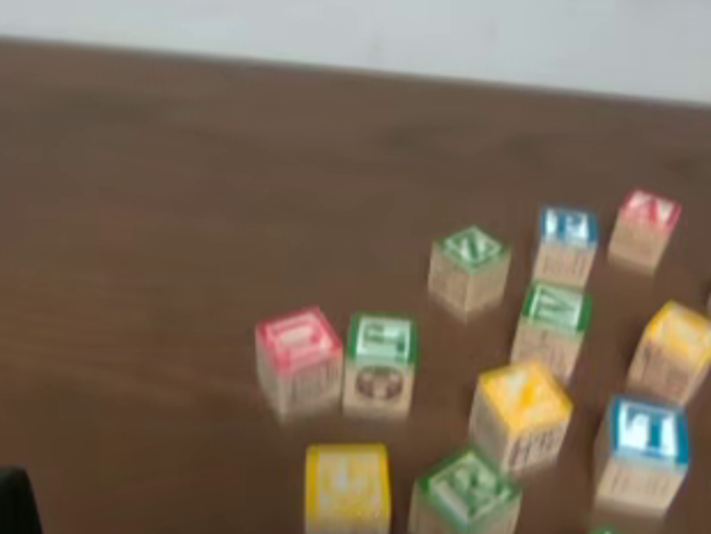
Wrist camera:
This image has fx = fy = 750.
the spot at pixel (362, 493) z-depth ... 10.6 in
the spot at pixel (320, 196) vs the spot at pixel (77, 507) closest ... The spot at pixel (77, 507)
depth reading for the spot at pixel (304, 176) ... 19.0 in
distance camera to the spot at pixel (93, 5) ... 23.8 in
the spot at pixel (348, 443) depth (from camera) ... 12.8 in
